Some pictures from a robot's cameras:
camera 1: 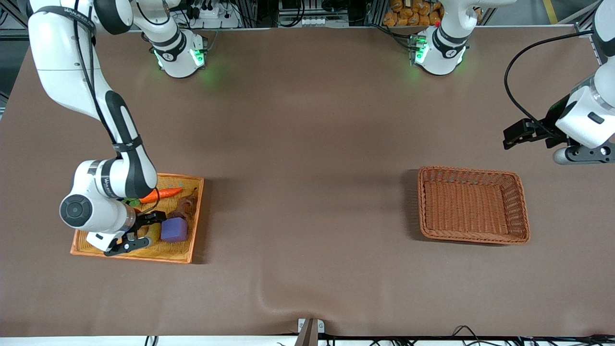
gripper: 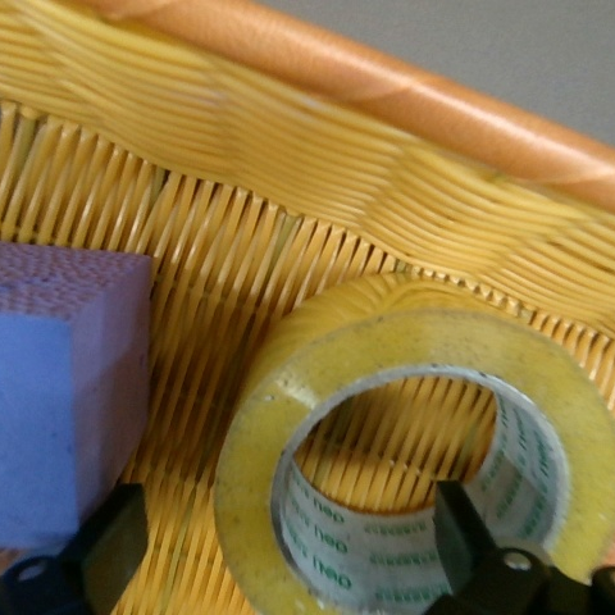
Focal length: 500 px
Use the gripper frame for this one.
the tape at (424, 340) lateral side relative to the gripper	right
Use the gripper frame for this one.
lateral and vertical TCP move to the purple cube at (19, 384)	left: 6 cm, up: 5 cm
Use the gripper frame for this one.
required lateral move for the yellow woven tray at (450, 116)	right
